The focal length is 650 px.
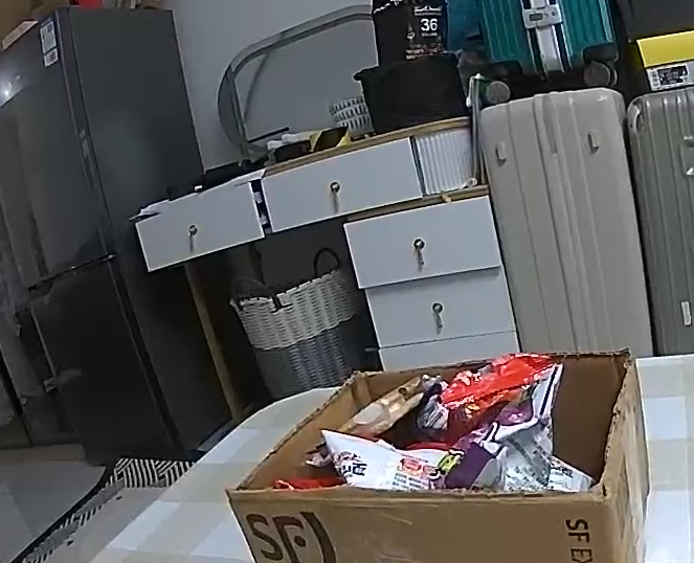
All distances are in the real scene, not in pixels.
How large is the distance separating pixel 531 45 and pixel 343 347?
1.010 m

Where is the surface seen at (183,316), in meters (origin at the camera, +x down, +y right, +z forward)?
(0.103, -0.584, 2.246)

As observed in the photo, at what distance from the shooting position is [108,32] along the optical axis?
207.6 centimetres

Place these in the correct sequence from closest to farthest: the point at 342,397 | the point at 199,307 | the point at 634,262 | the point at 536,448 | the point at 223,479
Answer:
the point at 536,448 < the point at 342,397 < the point at 223,479 < the point at 634,262 < the point at 199,307

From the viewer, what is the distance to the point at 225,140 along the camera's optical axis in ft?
7.899

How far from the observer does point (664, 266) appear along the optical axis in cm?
146.2

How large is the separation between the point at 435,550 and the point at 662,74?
1.504m

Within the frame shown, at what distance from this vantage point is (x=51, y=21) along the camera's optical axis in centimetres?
192.7

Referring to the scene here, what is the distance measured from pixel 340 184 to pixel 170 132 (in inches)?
37.68

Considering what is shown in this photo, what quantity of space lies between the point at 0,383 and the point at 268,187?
1.820 metres

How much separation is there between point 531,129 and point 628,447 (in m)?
1.302

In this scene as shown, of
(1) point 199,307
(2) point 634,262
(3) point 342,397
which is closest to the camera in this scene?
(3) point 342,397

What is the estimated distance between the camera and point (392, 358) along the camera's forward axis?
1.806 meters

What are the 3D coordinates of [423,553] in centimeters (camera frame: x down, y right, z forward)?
(13.0, 3.4, 28.9)

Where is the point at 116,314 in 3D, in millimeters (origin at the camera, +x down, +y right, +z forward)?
(78, -799, 2127)

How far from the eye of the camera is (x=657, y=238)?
1.472 meters

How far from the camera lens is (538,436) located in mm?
297

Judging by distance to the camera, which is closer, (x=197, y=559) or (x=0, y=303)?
(x=197, y=559)

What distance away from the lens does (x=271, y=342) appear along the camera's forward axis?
1.925 meters

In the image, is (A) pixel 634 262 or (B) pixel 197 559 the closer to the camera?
(B) pixel 197 559

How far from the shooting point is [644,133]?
55.67 inches

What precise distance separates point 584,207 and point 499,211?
8.42 inches

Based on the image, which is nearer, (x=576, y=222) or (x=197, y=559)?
(x=197, y=559)
